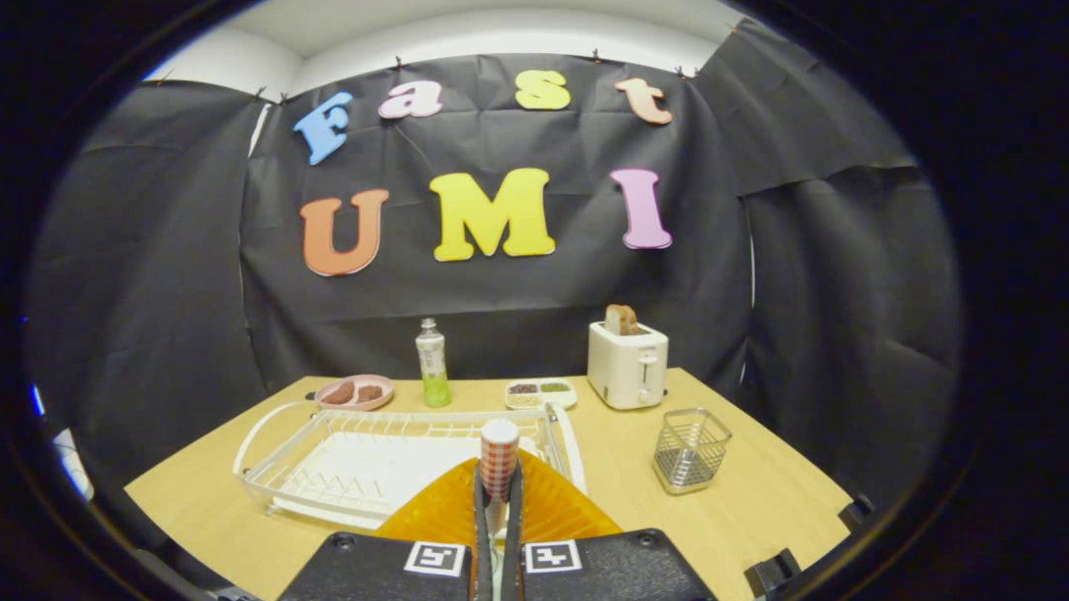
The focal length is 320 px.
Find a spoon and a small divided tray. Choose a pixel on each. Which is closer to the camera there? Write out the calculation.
Spoon: pixel (498, 462), depth ≈ 10.4 cm
Small divided tray: pixel (541, 393), depth ≈ 70.2 cm
Depths: 10.4 < 70.2
Closer to the camera: spoon
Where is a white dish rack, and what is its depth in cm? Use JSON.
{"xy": [331, 462], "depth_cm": 40.5}
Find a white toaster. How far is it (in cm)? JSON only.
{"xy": [627, 365], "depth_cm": 57.6}
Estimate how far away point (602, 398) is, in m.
0.661
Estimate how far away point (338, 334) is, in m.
0.896
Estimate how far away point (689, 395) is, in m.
0.618
